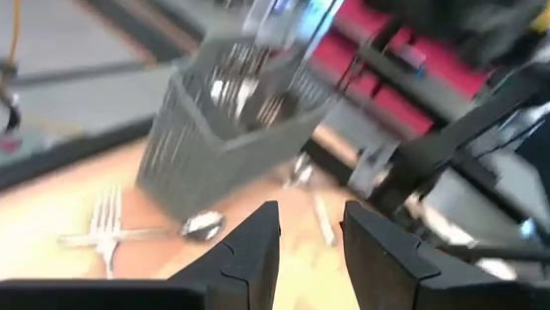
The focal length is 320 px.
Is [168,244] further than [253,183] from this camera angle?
No

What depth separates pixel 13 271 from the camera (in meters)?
0.267

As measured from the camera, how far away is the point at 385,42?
1080mm

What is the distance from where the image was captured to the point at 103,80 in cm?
195.6

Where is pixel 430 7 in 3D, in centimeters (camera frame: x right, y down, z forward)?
(13.1, -12.4, 26.7)

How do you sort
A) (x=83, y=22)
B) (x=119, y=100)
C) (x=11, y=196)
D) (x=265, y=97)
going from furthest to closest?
1. (x=83, y=22)
2. (x=119, y=100)
3. (x=265, y=97)
4. (x=11, y=196)

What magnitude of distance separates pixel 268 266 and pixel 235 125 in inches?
12.28

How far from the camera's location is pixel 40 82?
5.533 feet

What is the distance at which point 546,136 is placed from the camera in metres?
3.585

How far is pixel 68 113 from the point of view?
1.621 metres

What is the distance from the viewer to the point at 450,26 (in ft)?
0.884

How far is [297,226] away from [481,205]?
75.4cm

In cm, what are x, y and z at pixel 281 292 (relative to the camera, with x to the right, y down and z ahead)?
(0.8, 16.6, 38.0)

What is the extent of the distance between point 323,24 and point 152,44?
4.533 feet

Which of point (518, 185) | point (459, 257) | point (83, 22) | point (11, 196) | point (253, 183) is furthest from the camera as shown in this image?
point (83, 22)

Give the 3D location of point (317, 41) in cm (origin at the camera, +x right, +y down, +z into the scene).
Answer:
(32.1, -84.5, 240.3)

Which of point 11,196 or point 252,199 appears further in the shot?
point 252,199

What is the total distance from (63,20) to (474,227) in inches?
106.42

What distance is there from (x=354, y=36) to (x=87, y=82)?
174.0cm

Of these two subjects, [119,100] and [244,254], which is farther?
[119,100]

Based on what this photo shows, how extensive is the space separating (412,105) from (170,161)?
0.977 meters

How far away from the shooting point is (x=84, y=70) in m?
1.935

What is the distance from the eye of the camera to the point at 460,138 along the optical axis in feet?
1.702
